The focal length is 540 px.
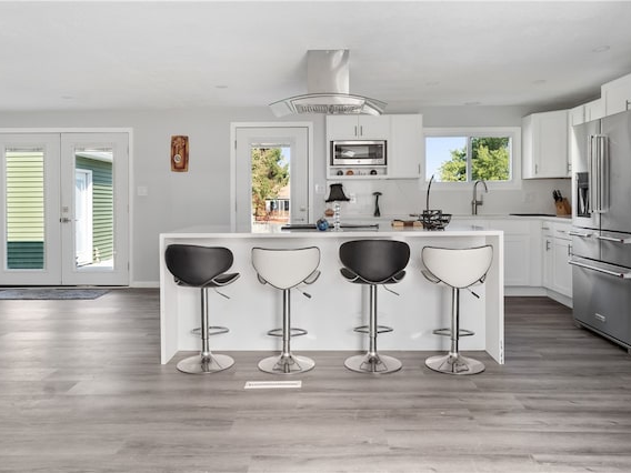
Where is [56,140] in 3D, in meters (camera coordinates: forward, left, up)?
(7.16, 3.44, 1.27)

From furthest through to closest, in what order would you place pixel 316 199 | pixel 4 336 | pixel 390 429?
pixel 316 199 > pixel 4 336 > pixel 390 429

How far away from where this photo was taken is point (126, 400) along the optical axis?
3.06 metres

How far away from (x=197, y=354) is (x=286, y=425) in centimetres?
151

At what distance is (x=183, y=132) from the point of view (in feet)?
23.2

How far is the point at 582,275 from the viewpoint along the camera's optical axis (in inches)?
183

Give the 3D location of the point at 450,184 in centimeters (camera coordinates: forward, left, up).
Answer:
(706, -175, 67)

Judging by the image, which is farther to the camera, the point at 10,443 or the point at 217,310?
the point at 217,310

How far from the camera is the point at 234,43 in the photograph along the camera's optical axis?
422cm

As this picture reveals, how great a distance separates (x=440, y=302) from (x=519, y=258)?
8.84ft

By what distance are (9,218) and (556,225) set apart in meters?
6.83

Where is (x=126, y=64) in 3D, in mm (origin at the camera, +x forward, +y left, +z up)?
(4832, 1692, 1533)

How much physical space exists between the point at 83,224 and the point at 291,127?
3059 mm

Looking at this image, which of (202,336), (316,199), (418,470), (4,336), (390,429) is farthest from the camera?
(316,199)

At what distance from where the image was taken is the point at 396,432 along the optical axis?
2617 millimetres

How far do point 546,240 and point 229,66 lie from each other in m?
3.96

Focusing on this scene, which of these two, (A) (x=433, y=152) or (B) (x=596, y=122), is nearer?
(B) (x=596, y=122)

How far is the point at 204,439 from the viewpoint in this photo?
8.36 ft

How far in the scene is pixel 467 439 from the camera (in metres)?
2.55

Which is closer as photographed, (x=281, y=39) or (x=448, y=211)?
(x=281, y=39)

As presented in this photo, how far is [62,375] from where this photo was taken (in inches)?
138

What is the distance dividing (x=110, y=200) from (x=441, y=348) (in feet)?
16.4

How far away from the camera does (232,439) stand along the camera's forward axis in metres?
2.55
